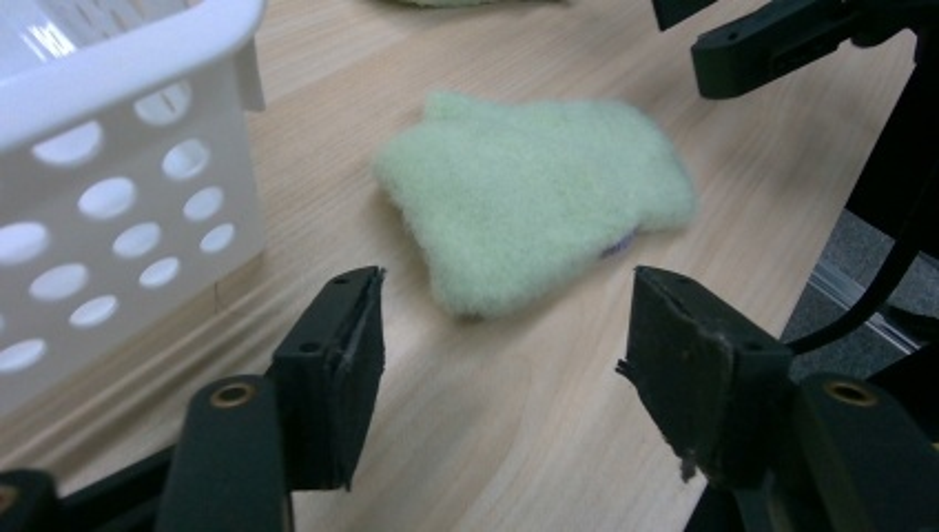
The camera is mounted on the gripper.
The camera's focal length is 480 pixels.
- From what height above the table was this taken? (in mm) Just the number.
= 134
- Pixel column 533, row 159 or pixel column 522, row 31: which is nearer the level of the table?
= pixel column 522, row 31
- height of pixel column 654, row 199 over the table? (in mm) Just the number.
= 20
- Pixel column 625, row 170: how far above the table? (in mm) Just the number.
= 21
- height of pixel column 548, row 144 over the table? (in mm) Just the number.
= 18
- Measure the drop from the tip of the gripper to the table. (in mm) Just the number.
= 36
